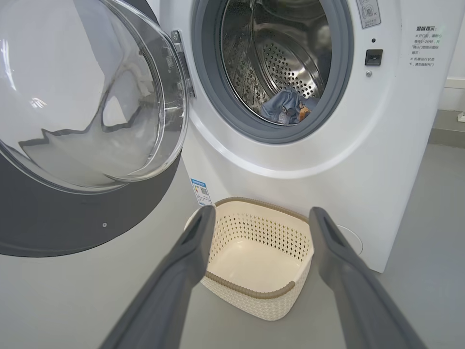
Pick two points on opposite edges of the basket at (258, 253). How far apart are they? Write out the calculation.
Real size ≈ 23.2 cm
Edges: (245, 311), (270, 204)
Size in the image = √((270 - 245)² + (311 - 204)²) = 110 px
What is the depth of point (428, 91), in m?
0.300
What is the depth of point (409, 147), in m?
0.347
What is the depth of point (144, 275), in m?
0.603
